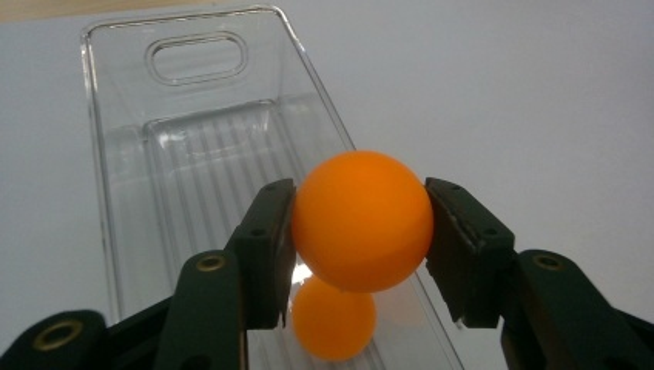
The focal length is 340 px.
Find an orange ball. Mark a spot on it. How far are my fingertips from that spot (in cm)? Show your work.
Where the fingertips would meet: at (355, 207), depth ≈ 11.4 cm
Orange ball: at (361, 222), depth ≈ 7.8 cm
Ahead = object depth − fingertip depth = 7.8 − 11.4 = -3.6 cm
Right of the fingertips ≈ -0.2 cm
Down from the fingertips ≈ 0.1 cm
Straight-line distance = √(ahead² + right² + down²) = √((-3.6)² + (-0.2)² + 0.1²) = 3.6 cm
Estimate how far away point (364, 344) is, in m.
0.156
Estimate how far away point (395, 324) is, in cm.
18.7
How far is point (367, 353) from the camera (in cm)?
17.7
